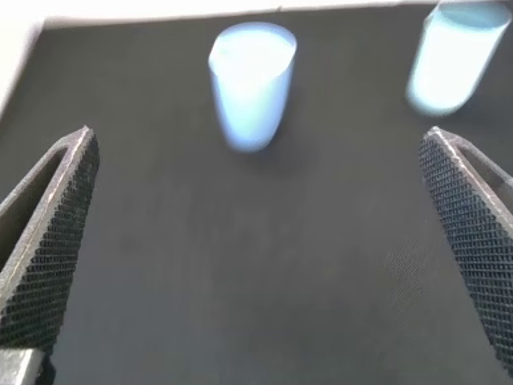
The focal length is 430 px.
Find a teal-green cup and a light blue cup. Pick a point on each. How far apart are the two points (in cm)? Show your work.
Teal-green cup: pixel (455, 53), depth ≈ 43.0 cm
Light blue cup: pixel (249, 85), depth ≈ 39.1 cm
Offset in the image plane ≈ 21.4 cm
Depth offset = 43.0 - 39.1 = 3.9 cm
Total distance = sqrt(offset in the image plane^2 + depth offset^2) = sqrt(21.4^2 + 3.9^2) = 21.8 cm
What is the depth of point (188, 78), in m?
0.591
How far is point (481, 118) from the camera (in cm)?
49.0
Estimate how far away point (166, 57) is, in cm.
63.6
